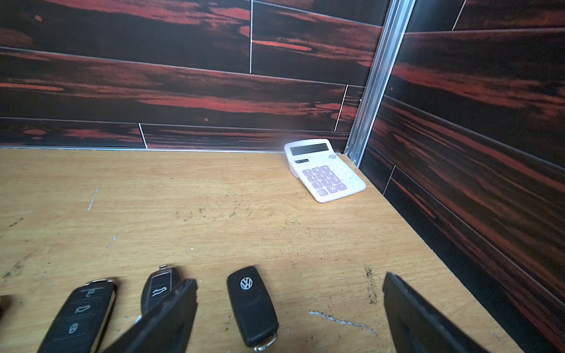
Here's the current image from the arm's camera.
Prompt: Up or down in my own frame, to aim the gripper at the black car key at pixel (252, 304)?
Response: down

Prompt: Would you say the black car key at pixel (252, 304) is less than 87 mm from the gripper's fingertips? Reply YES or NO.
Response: NO

